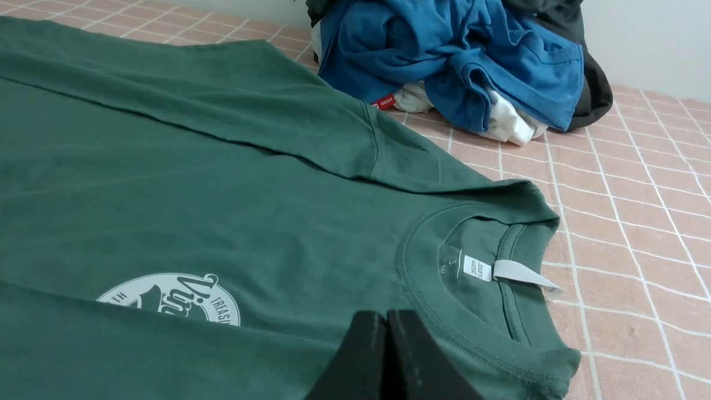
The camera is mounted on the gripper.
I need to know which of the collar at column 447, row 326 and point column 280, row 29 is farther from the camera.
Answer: point column 280, row 29
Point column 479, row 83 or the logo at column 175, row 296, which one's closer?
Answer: the logo at column 175, row 296
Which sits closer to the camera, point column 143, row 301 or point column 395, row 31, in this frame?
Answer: point column 143, row 301
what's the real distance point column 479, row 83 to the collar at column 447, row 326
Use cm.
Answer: about 26.7 centimeters
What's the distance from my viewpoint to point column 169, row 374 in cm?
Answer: about 26.7 centimeters
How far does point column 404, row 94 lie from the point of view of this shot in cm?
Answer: about 54.6 centimeters
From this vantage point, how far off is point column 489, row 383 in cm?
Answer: about 28.2 centimeters
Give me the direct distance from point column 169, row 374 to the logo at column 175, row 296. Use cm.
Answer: about 5.5 centimeters
